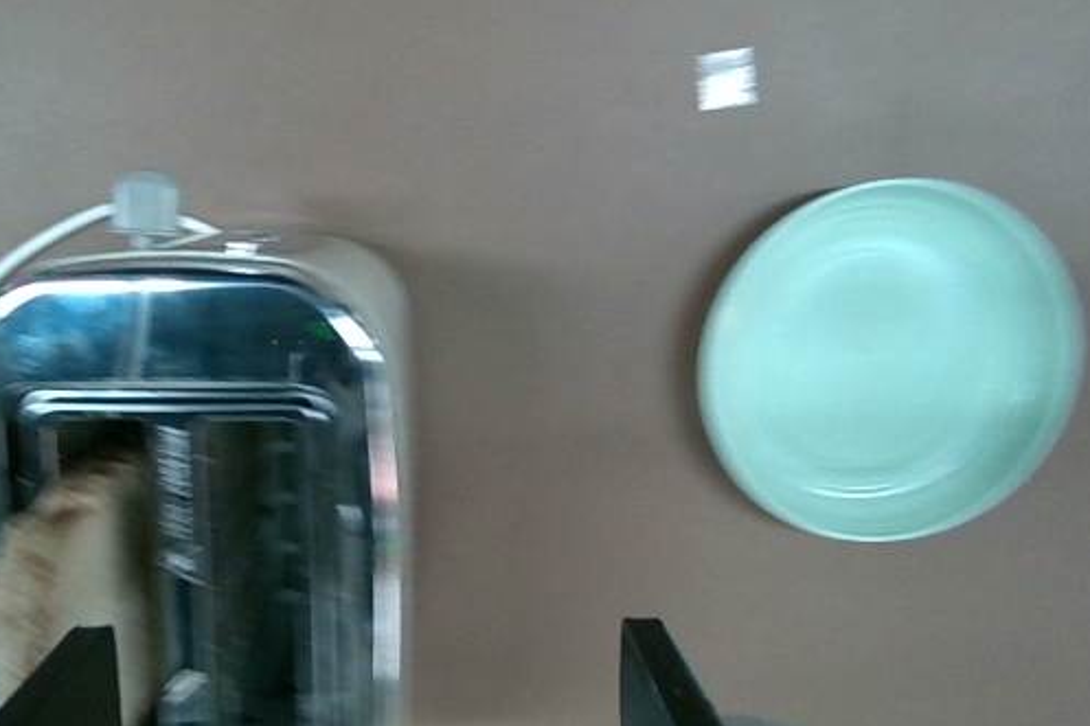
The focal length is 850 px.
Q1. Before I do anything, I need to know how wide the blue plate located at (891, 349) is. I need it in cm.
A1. My estimate is 20.7 cm.

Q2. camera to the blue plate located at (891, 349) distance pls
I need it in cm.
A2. 47.0 cm from the camera.

